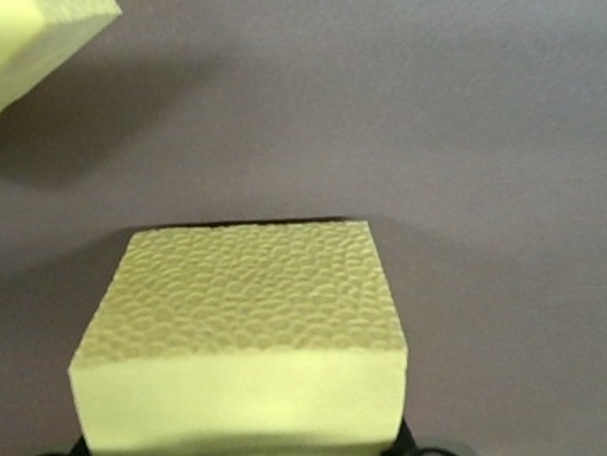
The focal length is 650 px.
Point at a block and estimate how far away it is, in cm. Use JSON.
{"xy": [239, 362], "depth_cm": 11.0}
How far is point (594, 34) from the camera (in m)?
0.168
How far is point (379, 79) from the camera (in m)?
0.167
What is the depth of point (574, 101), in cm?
17.2
